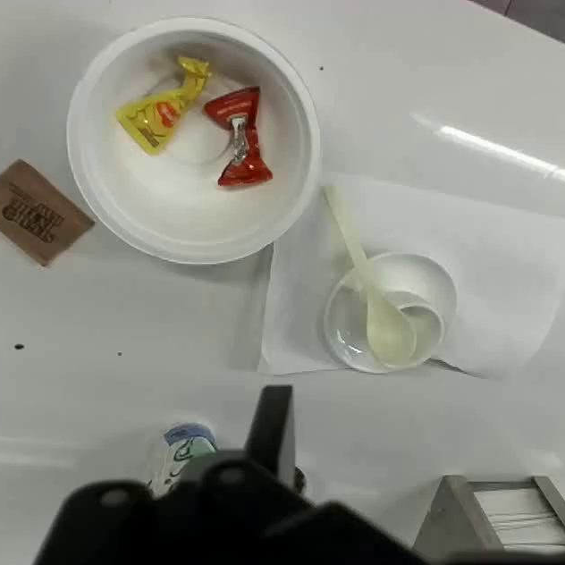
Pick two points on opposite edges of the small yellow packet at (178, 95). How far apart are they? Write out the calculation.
Real span ≈ 6.8 cm
Edge pixels: (131, 137), (210, 68)
Apparent span = sqrt((210 - 131)^2 + (137 - 68)^2) = 105 px
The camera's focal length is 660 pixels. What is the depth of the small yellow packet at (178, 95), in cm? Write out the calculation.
Depth = focal length * real span / apparent span = 660 * 6.8 / 105 = 42.7 cm
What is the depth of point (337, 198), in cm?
50.3
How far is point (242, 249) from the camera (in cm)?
45.6
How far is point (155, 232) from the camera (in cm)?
43.7
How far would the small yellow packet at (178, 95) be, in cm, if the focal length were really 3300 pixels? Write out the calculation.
Depth = focal length * real span / apparent span = 3300 * 6.8 / 105 = 213.7 cm
